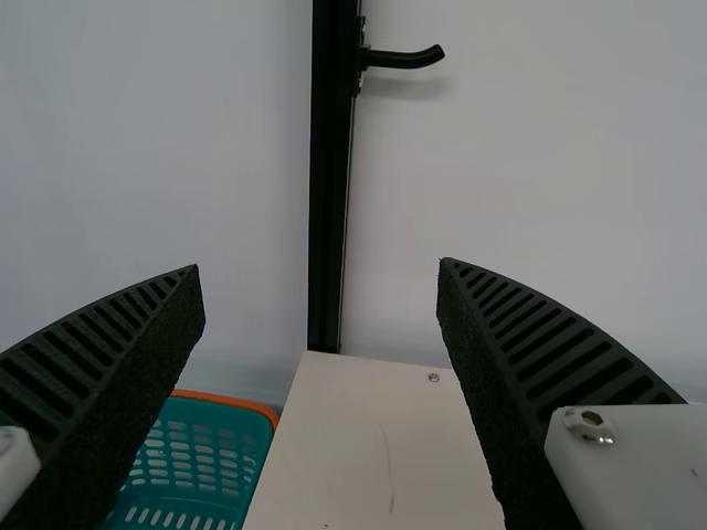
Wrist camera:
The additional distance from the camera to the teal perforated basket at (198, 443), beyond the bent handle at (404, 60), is 16.0 centimetres.
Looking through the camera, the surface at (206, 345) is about 64.1 centimetres away.
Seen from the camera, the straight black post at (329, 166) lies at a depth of 45.1 centimetres.
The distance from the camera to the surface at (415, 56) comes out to 40.3 centimetres.
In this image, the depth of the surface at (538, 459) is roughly 6.8 centimetres.
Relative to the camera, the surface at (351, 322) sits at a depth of 59.7 centimetres.
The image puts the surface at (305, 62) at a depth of 43.6 centimetres.
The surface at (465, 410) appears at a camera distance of 49.6 centimetres.
